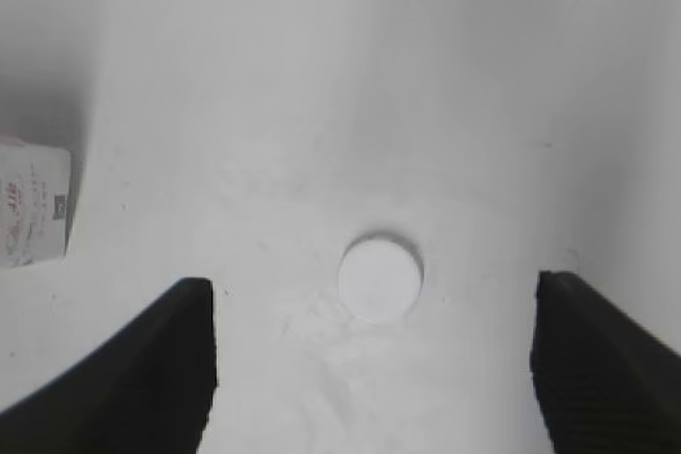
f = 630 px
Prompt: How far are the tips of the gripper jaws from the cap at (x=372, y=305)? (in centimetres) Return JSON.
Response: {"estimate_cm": 17.7}

